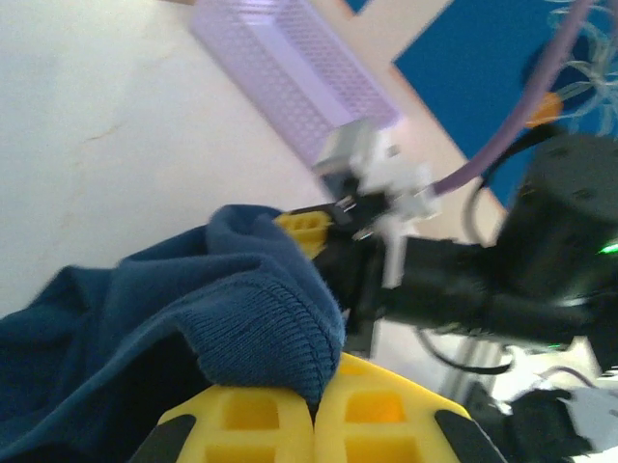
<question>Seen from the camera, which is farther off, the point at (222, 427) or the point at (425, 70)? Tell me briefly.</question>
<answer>The point at (425, 70) is the more distant one.</answer>
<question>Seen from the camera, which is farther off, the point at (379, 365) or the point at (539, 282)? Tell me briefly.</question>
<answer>The point at (379, 365) is the more distant one.</answer>
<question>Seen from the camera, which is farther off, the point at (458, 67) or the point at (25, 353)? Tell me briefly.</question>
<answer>The point at (458, 67) is the more distant one.</answer>
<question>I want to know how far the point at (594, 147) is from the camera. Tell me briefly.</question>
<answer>0.170m.</answer>
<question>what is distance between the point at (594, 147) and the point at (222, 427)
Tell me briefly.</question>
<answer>Close to 0.193m.</answer>
